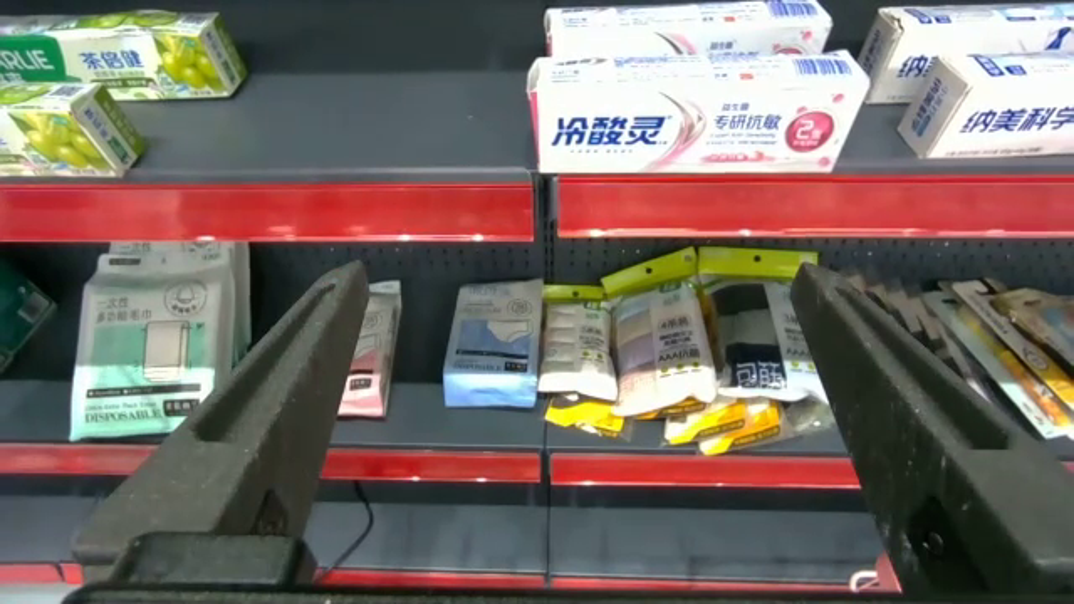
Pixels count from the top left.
Does the toothpaste box at (635, 114) fit in 9cm of space side to side? -> yes
what length is the toothpaste box at (635, 114)
In centimeters, please. No need to be exact. -> 19
Distance from the toothpaste box at (635, 114) to the package at (490, 363) in centimeters? No need to be exact. -> 45
Tell me the width of the package at (490, 363) in the real world. In centimeters, please. No need to be exact. -> 11
Which of these two is further from the camera: the package at (490, 363), the toothpaste box at (635, 114)? -> package
